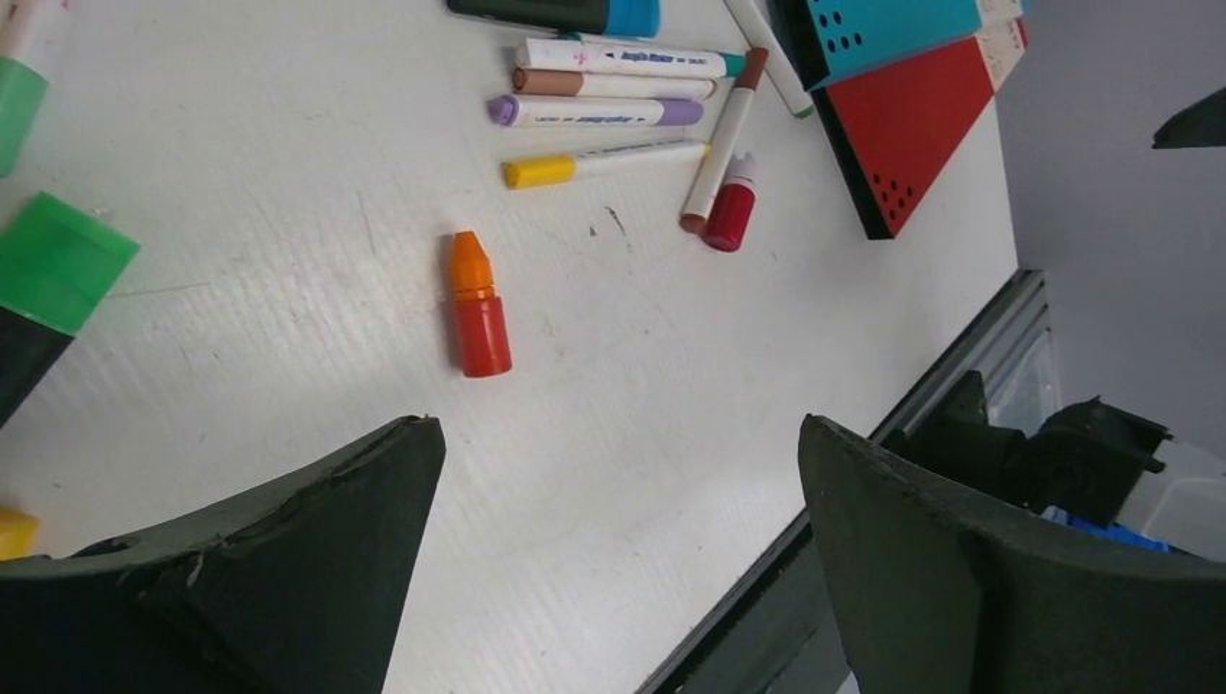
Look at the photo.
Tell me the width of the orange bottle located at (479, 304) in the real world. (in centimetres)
1.8 centimetres
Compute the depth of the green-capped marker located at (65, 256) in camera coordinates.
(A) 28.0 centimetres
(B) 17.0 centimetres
(B) 17.0 centimetres
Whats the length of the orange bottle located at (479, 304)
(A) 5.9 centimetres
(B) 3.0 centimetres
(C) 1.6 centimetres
(A) 5.9 centimetres
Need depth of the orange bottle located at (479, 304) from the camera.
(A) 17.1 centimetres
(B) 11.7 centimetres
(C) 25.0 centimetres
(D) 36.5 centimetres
(C) 25.0 centimetres
